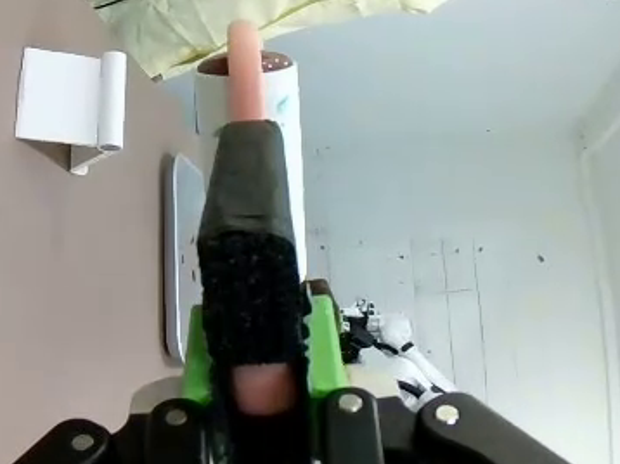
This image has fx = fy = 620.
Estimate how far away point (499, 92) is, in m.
3.580
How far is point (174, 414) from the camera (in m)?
0.106
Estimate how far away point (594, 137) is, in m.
3.562
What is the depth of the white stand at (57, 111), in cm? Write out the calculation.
Physical span ≈ 11.1 cm
Endpoints: (18, 110), (123, 114)
Span in pixels = √((123 − 18)² + (114 − 110)²) = 105 px
Depth = focal length × physical span / span in pixels = 620 × 11.1 / 105 = 65.5 cm
